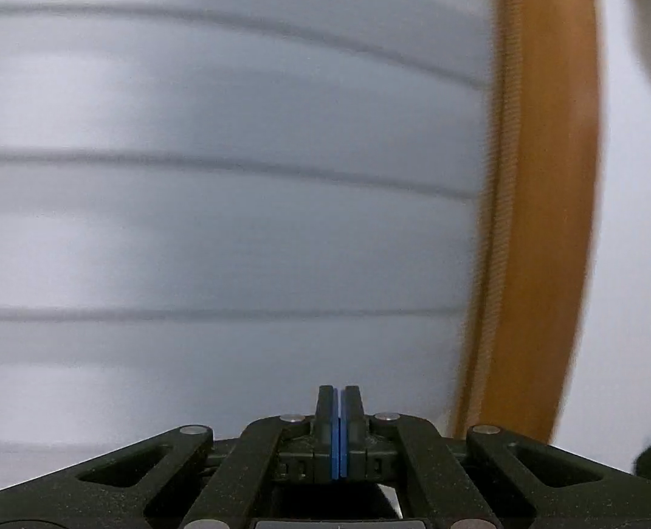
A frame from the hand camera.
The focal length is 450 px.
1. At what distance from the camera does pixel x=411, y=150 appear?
Estimated at 41.3 cm.
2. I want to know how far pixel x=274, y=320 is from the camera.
The depth is 39.1 cm.
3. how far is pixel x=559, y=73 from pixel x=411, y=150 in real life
I get 17.6 cm.
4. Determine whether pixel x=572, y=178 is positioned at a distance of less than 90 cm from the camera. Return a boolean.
True
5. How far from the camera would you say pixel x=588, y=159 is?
Close to 38.9 cm.
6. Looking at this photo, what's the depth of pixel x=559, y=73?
Estimated at 38.3 cm.
